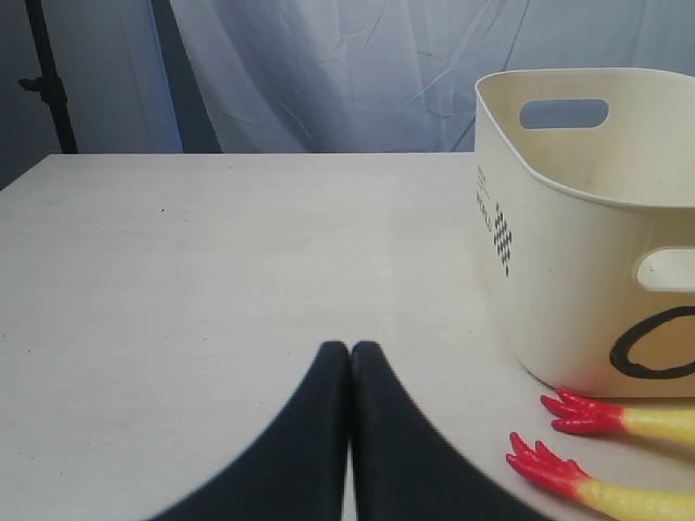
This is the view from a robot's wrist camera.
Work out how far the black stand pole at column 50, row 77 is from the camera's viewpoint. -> Looks like 29.7 in.
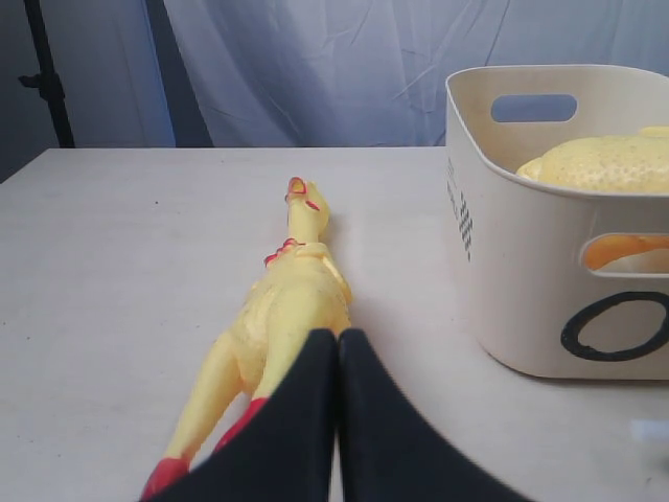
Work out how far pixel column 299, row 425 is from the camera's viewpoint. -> Looks like 3.0 in.
